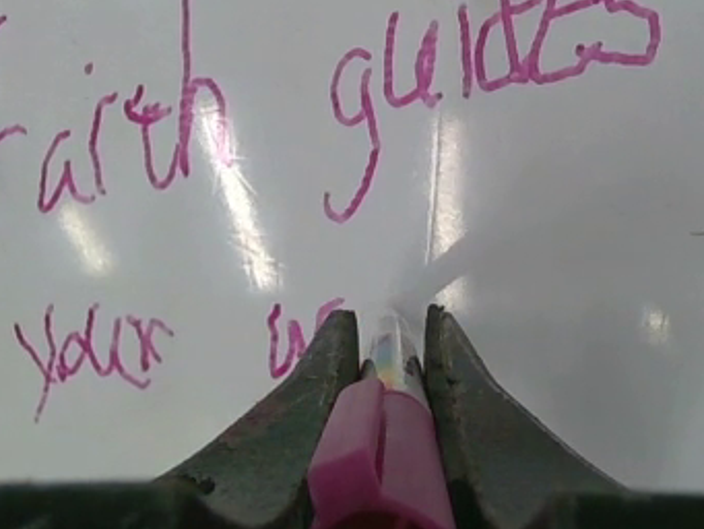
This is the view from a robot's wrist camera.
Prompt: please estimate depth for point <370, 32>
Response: 204 mm

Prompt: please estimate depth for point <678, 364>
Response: 196 mm

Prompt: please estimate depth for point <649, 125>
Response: 184 mm

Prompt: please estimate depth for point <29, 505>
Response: 44 mm

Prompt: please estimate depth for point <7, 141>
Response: 260 mm

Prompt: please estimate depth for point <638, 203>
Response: 190 mm

